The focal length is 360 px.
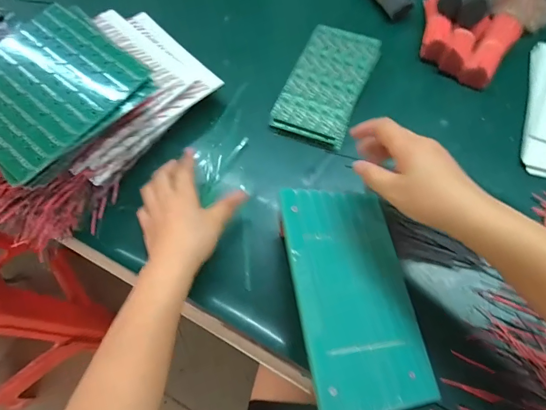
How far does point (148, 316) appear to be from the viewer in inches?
12.80

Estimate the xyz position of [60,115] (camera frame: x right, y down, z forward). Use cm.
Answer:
(-25.1, -10.5, 43.6)

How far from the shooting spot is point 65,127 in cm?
42.6

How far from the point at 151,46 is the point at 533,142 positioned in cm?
56.1

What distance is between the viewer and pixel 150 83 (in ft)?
1.525

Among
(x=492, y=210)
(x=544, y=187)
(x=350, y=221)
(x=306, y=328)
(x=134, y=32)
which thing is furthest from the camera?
(x=134, y=32)

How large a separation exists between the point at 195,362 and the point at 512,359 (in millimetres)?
908

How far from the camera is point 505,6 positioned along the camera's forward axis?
1.855ft

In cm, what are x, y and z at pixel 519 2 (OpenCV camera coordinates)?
(36.9, -30.3, 56.1)

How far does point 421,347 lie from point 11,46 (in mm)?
617

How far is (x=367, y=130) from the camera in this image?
37.9 cm

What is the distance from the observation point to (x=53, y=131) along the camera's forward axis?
16.77 inches

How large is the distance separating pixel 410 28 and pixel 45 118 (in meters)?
0.548

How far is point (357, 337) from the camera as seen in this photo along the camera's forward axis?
36.3 centimetres

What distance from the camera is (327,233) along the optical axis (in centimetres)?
40.5

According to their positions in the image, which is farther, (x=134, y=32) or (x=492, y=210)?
(x=134, y=32)

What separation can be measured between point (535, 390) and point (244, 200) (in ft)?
1.230

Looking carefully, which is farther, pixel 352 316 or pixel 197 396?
pixel 197 396

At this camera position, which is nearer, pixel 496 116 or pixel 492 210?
pixel 492 210

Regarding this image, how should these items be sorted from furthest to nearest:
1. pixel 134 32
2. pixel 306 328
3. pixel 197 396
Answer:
pixel 197 396 → pixel 134 32 → pixel 306 328

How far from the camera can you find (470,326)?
413 millimetres

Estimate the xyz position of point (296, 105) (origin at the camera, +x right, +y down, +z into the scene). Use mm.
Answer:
(33, -141, 527)

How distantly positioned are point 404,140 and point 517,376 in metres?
0.284
